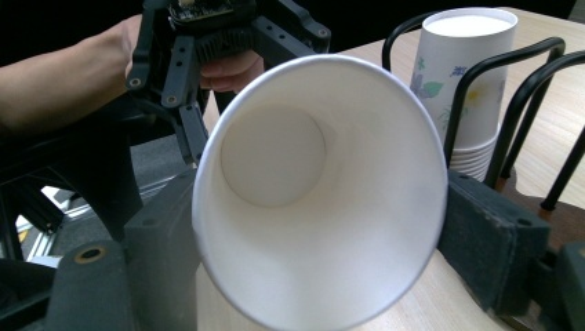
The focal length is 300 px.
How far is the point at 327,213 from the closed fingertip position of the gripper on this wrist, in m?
0.026

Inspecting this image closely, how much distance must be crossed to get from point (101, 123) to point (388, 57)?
328mm

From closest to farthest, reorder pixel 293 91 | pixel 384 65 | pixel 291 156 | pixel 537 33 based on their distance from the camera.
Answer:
pixel 293 91
pixel 291 156
pixel 384 65
pixel 537 33

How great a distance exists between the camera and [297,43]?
6.42 inches

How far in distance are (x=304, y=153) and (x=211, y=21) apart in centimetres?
9.2

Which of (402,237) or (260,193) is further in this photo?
(260,193)

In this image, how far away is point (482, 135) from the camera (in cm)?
20.9

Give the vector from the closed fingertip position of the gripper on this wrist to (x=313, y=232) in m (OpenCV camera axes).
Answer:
(0.001, 0.020, 0.016)

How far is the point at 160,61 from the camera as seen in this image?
16.1 cm

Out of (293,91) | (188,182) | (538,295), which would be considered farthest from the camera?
(293,91)

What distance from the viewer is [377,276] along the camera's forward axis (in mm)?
97

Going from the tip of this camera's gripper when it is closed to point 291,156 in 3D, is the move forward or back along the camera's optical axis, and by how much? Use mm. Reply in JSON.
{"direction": "forward", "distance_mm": 34}

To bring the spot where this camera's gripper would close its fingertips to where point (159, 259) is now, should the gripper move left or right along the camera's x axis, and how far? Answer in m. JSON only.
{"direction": "left", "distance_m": 0.037}

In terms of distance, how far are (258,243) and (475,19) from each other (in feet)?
0.638

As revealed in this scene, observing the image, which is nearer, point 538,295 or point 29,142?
point 538,295

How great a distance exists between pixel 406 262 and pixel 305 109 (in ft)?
0.248

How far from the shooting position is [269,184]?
148 millimetres

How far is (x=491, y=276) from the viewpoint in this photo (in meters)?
0.068

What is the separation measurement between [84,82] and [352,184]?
0.969ft

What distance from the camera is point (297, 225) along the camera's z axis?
13.5cm

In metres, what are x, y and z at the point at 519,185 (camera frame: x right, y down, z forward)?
(0.191, 0.016, 0.249)

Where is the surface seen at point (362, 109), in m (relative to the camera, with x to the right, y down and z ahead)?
(0.024, -0.019, 0.102)

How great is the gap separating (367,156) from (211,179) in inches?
2.41

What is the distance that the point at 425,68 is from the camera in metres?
0.198

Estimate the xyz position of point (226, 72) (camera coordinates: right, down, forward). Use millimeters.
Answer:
(-42, -62, 197)

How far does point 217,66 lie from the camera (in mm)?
194

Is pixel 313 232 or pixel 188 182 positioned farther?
pixel 313 232
